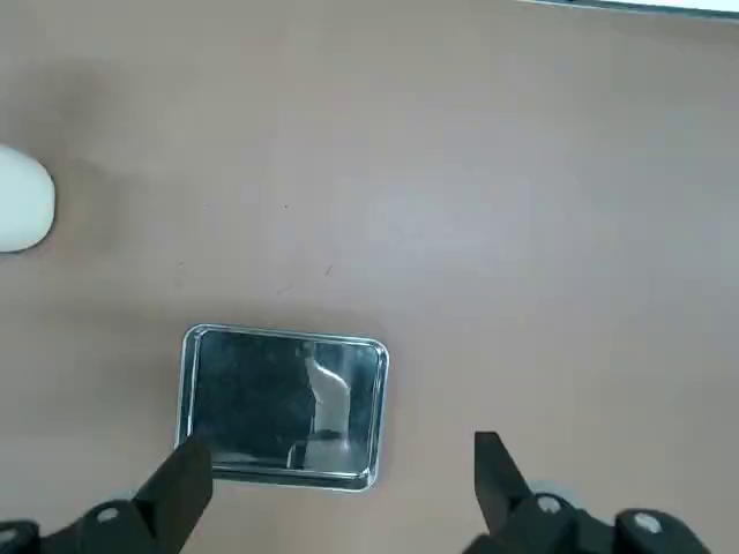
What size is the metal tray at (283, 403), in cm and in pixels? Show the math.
True size ≈ 26.5 cm
Edges: (179, 398), (381, 416)
Apparent size = √((381 - 179)² + (416 - 398)²) = 203 px
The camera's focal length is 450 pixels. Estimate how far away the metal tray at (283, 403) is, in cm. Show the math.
Depth = focal length × true size / apparent size = 450 × 26.5 / 203 = 58.7 cm
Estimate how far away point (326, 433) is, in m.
0.59
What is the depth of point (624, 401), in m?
0.61
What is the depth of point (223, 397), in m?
0.58
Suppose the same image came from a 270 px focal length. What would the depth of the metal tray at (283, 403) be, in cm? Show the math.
Depth = focal length × true size / apparent size = 270 × 26.5 / 203 = 35.2 cm
